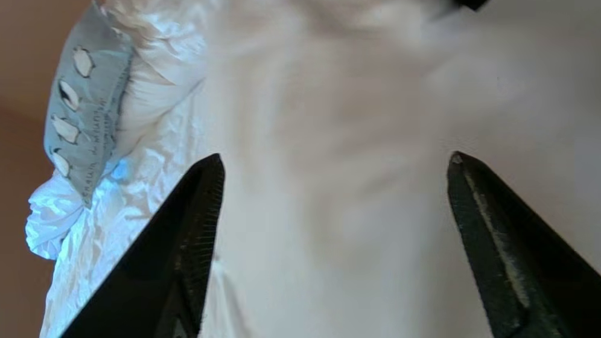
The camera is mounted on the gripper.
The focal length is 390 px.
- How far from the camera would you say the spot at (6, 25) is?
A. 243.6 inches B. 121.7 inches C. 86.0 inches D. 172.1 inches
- C
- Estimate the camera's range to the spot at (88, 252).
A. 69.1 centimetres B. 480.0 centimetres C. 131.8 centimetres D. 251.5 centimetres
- C
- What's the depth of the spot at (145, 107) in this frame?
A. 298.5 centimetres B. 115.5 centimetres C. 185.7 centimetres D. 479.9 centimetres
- B
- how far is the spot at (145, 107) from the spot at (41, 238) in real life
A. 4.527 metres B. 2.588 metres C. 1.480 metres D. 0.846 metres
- D
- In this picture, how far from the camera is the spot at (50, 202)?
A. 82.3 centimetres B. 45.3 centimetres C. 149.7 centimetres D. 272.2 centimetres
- C
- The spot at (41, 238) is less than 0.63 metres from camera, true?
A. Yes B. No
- B
